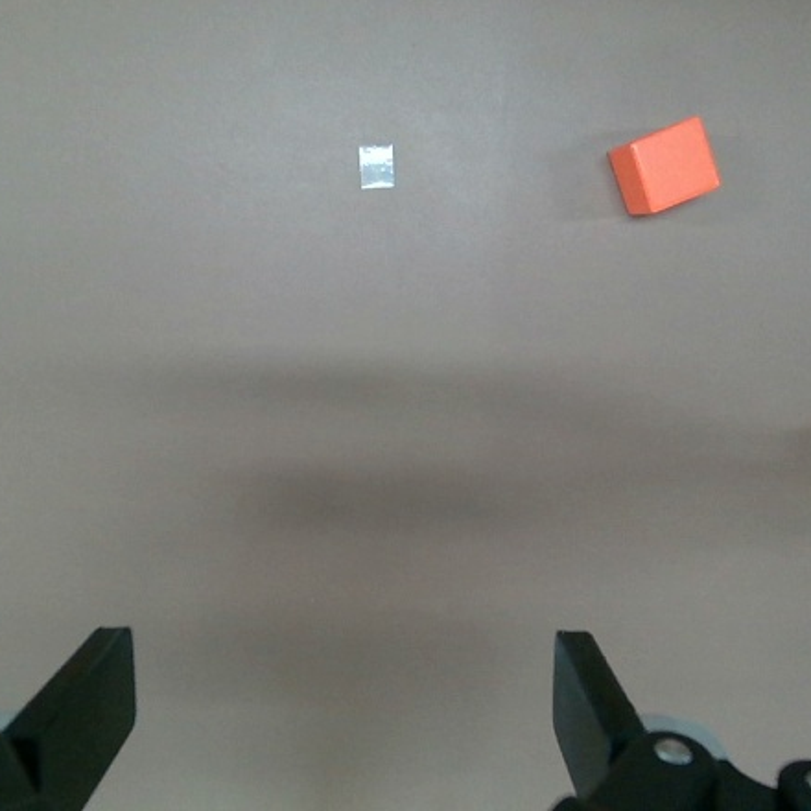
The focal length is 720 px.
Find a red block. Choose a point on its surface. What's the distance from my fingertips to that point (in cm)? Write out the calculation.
Where the fingertips would meet: pixel (346, 646), depth ≈ 16.4 cm
Red block: pixel (666, 166), depth ≈ 47.2 cm
Ahead = object depth − fingertip depth = 47.2 − 16.4 = 30.8 cm
Right of the fingertips ≈ 19.3 cm
Down from the fingertips ≈ -20.2 cm
Straight-line distance = √(ahead² + right² + down²) = √(30.8² + 19.3² + (-20.2)²) = 41.6 cm
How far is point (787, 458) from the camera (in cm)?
56.0
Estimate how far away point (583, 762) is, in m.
0.127
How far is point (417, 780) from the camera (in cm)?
60.9
